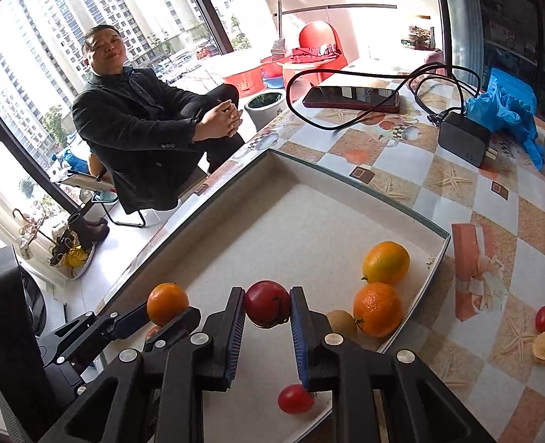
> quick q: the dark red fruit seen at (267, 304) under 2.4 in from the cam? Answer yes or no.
no
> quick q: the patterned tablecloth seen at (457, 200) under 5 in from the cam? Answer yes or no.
no
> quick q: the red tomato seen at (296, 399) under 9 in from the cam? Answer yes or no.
yes
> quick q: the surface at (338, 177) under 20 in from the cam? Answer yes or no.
yes
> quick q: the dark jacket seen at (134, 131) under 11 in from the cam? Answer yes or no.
no
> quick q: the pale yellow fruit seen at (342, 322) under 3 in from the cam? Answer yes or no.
no
